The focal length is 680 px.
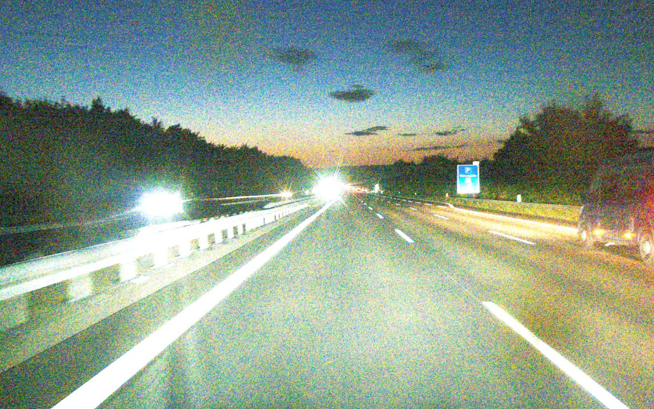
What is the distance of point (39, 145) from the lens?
61.4 meters

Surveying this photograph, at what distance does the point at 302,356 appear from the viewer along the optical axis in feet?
21.0

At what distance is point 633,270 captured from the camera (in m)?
13.4

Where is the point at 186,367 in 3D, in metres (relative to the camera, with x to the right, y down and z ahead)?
(-1.22, 1.35, 6.04)

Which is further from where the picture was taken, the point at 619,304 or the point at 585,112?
the point at 585,112

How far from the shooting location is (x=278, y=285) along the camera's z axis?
37.0 ft

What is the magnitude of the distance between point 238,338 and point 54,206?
5714 cm

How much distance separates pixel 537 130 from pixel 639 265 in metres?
41.7

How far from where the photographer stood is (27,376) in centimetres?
581

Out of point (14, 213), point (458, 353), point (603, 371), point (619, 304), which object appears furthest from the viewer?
point (14, 213)

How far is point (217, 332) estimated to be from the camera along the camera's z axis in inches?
295

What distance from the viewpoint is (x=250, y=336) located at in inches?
289

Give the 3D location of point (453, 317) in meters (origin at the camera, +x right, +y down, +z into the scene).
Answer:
(1.55, 1.32, 8.29)

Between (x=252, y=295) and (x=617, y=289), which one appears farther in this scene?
(x=617, y=289)

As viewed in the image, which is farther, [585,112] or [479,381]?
[585,112]

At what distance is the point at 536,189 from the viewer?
2229 inches

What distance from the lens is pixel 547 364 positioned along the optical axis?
6.11 m

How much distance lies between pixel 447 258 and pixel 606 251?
16.3 ft

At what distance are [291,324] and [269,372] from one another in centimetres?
189

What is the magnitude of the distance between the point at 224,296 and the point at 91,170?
70.1 meters

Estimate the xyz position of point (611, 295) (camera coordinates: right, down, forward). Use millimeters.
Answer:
(4315, 1312, 10183)

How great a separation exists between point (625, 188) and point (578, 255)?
1.94 metres

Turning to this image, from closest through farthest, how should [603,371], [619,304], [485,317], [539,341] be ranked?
[603,371] → [539,341] → [485,317] → [619,304]
